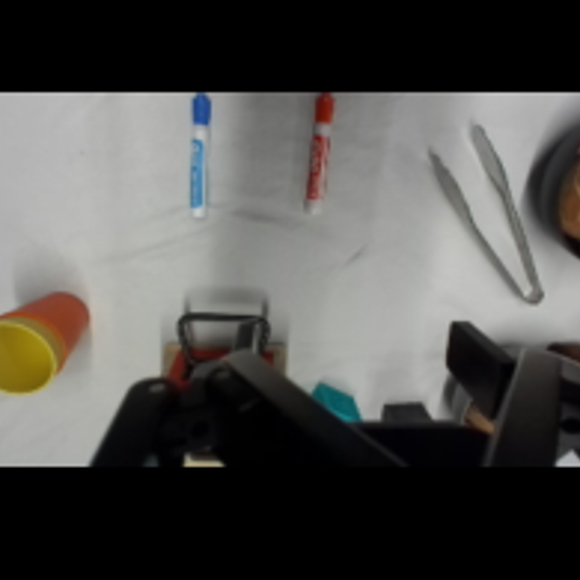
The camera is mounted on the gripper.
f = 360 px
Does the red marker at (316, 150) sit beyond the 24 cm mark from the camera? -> Yes
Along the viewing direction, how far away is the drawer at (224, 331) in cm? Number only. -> 46.3
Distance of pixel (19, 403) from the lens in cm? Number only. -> 47.0
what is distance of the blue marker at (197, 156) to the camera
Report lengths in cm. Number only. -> 37.9
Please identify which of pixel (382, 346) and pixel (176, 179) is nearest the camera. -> pixel (176, 179)
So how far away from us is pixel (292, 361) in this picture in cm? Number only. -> 48.9
